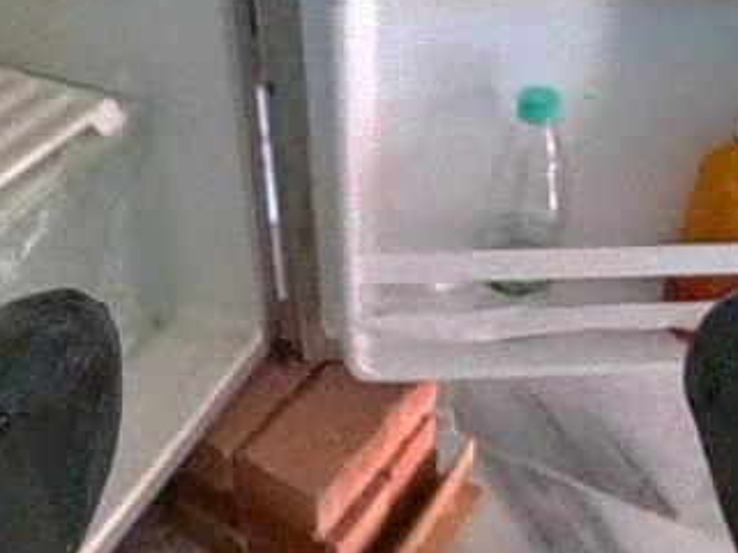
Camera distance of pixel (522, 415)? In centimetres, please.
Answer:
107.6 cm
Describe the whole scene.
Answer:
A fridge stands open, with a clear green-capped bottle and an orange container held in its door rack. Reddish-brown blocks are stacked below the door hinge, beside a pale floor with grey streaks. Dark gripper fingers show at the left and right edges.
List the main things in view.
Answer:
Open fridge, clear bottle, orange container, reddish-brown blocks, gripper fingers.
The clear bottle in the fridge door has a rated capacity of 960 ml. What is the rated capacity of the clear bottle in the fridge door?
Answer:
The clear bottle's rated capacity is 960 ml.
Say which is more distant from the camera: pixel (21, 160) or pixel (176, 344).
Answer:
pixel (176, 344)
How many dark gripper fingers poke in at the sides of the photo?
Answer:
Two.
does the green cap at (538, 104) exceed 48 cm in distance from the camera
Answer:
yes
